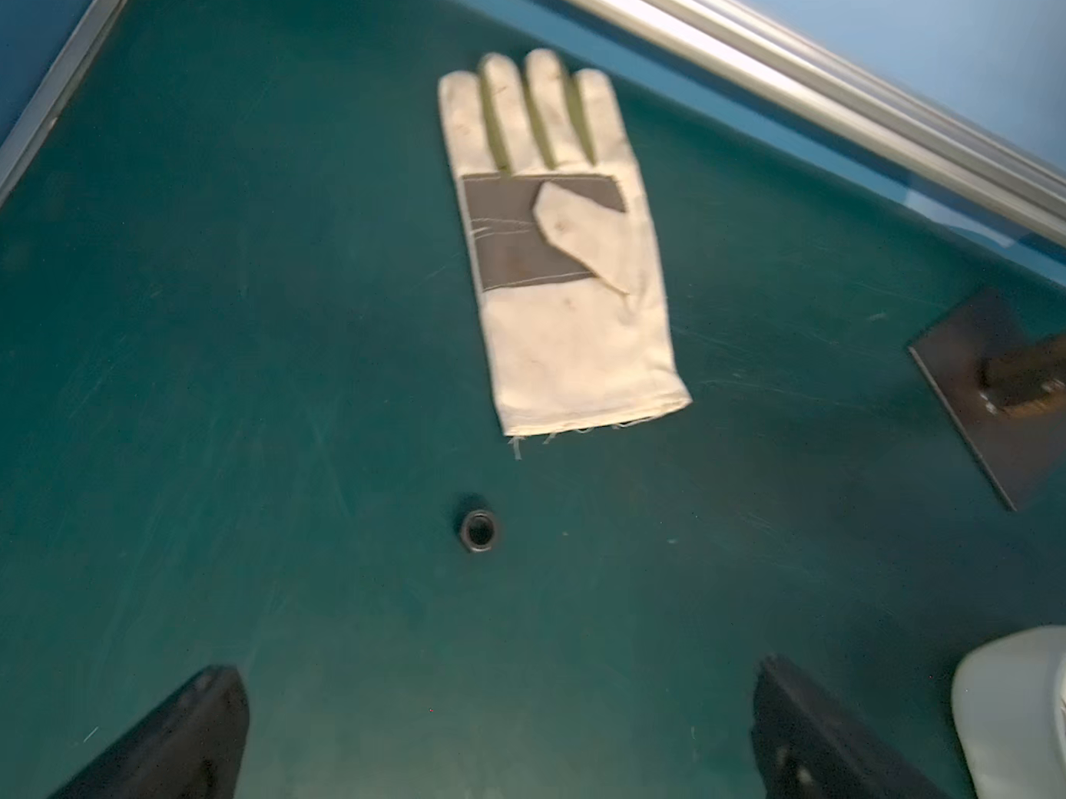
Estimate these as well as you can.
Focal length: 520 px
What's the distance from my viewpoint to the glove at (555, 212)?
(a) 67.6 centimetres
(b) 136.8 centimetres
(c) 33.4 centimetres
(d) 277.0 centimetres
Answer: c
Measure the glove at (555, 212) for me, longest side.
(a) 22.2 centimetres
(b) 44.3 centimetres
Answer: a
